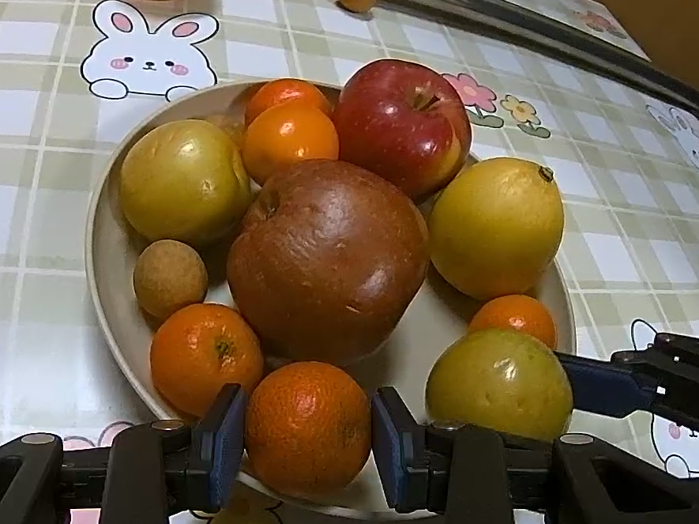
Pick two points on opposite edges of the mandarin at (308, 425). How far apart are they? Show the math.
True span ≈ 3.3 cm
Edges: (308, 361), (308, 498)
Span in pixels = 498 - 361 = 137 px
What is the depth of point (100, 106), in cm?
24.5
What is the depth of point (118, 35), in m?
0.283
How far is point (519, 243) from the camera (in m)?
0.200
